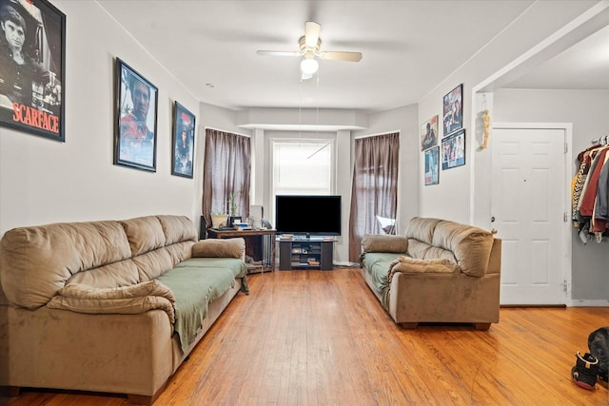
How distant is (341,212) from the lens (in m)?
5.68

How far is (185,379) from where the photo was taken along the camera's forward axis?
2150mm

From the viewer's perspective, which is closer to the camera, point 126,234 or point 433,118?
point 126,234

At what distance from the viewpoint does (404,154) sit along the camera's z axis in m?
5.45

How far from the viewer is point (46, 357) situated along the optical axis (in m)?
1.87

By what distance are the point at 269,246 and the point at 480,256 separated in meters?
3.57

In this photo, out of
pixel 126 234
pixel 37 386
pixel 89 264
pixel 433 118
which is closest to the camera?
pixel 37 386

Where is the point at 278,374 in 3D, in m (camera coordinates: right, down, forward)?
(-0.18, 1.17, 2.23)

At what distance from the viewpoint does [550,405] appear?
1.93m

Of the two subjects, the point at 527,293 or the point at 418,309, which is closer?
the point at 418,309

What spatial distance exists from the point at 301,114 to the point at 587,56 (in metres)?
3.73

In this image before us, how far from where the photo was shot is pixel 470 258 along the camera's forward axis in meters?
2.95

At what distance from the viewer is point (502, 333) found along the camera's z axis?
9.81 ft

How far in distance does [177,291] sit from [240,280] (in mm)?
1542

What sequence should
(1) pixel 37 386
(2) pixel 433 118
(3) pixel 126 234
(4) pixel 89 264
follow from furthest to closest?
1. (2) pixel 433 118
2. (3) pixel 126 234
3. (4) pixel 89 264
4. (1) pixel 37 386

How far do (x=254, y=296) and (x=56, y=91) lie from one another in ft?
9.29

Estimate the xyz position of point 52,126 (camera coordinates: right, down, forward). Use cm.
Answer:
(-170, -51, 219)

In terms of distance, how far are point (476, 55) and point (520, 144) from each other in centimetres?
120

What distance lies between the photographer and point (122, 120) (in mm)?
2998

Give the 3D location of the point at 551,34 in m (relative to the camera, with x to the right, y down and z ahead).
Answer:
(1.81, -1.24, 2.39)

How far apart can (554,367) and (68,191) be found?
3772 mm

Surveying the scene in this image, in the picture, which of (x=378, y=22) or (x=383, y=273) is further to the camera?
(x=383, y=273)

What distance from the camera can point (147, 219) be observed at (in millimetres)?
3234
